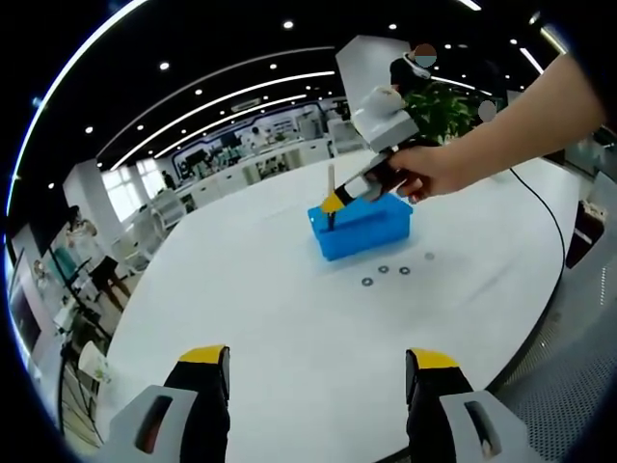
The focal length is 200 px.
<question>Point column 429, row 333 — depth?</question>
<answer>About 187 mm.</answer>
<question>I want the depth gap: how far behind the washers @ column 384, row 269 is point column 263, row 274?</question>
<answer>About 59 mm.</answer>
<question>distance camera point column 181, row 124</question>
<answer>About 3699 mm.</answer>
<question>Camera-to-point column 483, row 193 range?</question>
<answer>About 401 mm.</answer>
